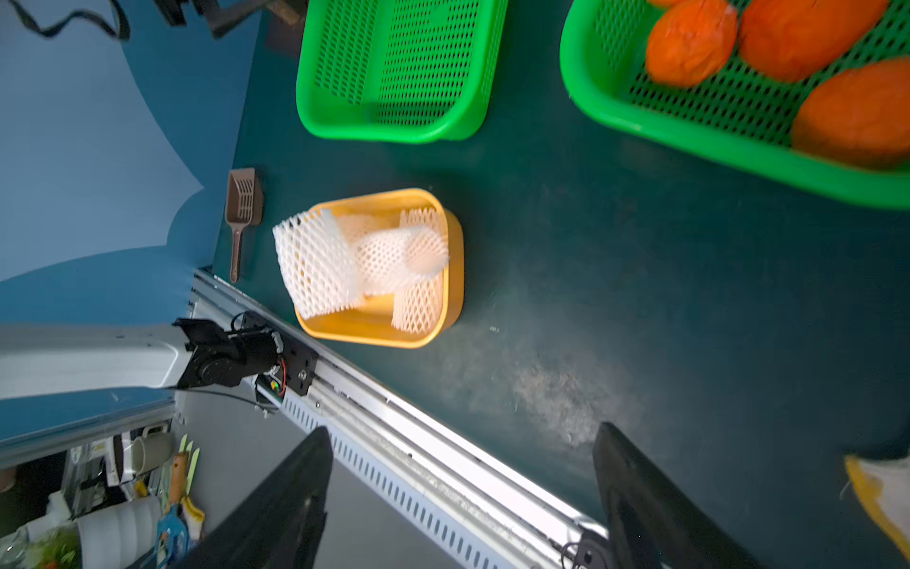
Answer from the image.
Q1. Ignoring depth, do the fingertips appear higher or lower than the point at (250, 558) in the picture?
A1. higher

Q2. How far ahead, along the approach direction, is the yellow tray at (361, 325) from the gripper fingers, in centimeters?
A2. 29.5 cm

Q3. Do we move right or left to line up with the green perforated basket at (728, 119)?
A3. right

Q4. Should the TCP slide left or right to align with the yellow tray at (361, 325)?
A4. left

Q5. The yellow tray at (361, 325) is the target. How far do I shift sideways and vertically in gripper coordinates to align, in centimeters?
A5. 13.2 cm to the left, 17.4 cm down

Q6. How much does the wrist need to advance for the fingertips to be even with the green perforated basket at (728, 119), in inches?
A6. 9.4 in

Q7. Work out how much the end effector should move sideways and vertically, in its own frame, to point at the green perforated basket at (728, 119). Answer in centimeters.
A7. 23.4 cm to the right, 7.0 cm up

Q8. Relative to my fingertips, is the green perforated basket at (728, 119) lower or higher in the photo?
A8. higher

